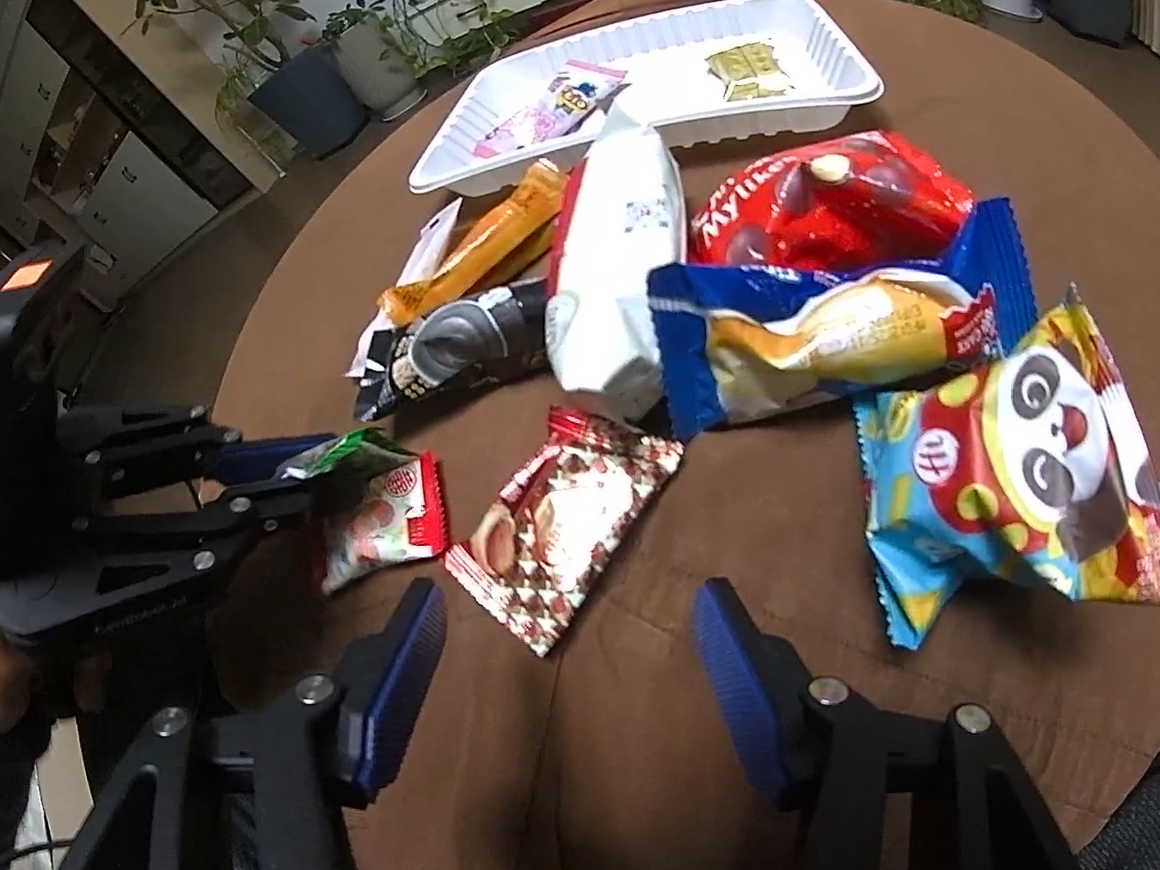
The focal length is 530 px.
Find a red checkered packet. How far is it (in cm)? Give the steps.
Location: (565, 519)
Endpoints: (489, 615), (623, 422)
Apparent size = √((623 − 489)² + (615 − 422)²) = 235 px
True size ≈ 7.3 cm
Depth = focal length × true size ÷ apparent size = 530 × 7.3 ÷ 235 = 16.5 cm
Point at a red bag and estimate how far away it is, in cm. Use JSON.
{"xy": [824, 211], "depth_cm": 14.5}
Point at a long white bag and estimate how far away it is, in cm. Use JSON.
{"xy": [616, 262], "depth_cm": 15.3}
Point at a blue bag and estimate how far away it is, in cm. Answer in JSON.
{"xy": [824, 339], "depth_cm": 12.6}
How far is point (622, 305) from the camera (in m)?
0.146
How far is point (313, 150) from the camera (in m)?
1.879
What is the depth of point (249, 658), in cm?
20.7
